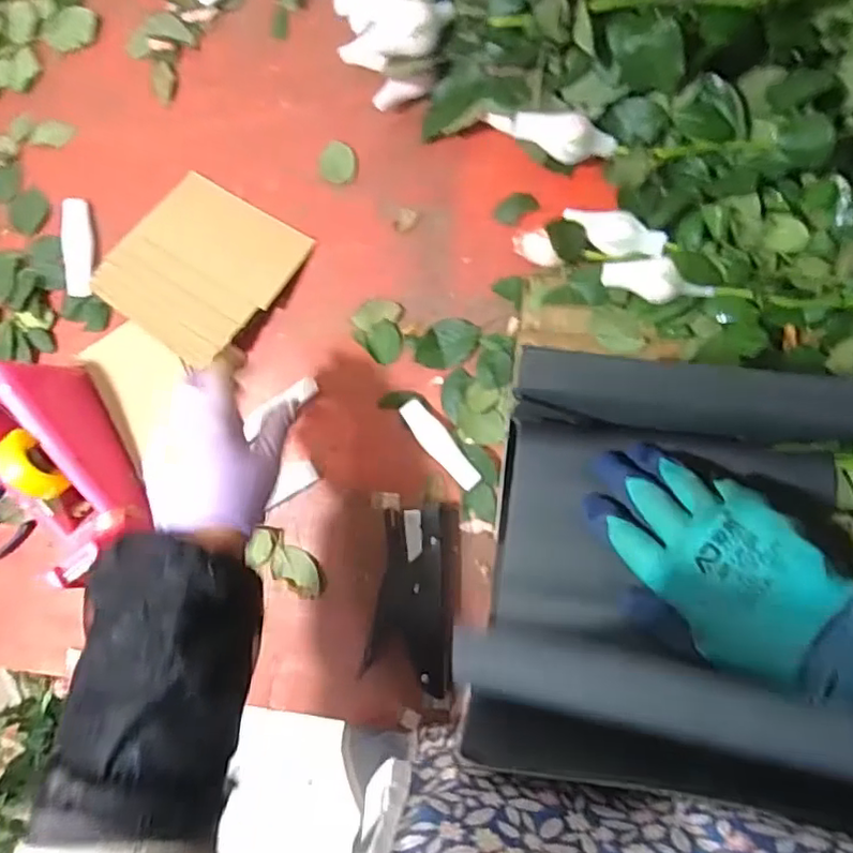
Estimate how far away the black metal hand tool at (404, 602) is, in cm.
52.7
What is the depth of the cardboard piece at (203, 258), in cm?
55.5
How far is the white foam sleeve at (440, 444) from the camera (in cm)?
53.6
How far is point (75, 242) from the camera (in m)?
0.58
